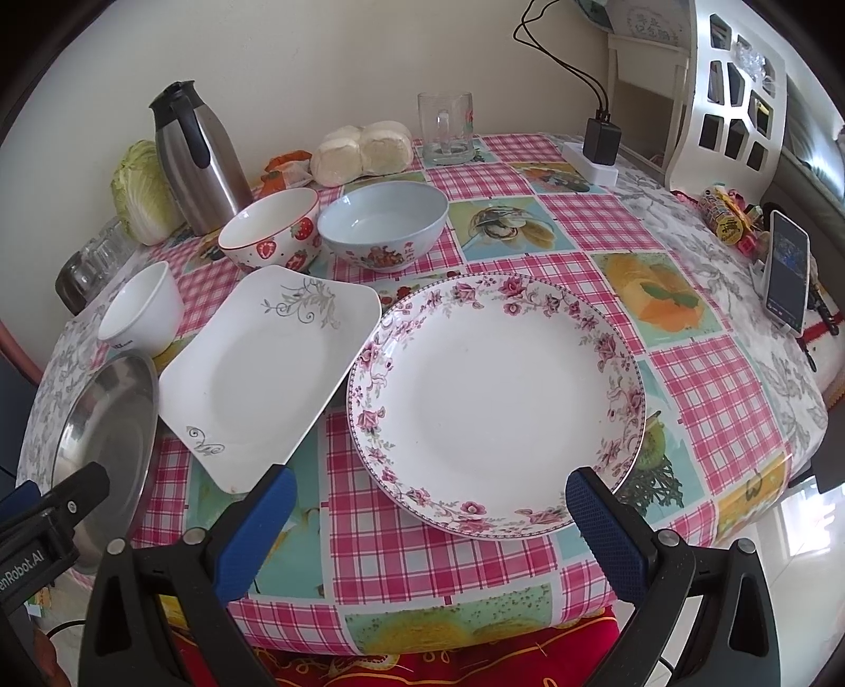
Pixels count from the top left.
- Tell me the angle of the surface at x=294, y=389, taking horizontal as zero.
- 3°
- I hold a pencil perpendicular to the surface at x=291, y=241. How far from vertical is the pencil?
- 78°
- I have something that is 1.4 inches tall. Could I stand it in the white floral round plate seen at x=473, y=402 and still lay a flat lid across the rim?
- no
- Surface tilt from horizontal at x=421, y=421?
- 5°
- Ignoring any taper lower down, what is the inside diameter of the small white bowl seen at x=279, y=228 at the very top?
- 4.4 inches
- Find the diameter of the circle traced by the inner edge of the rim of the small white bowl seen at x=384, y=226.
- 4.3 inches
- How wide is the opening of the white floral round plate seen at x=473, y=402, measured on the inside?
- 6.7 inches
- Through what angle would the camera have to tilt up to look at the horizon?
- 52°
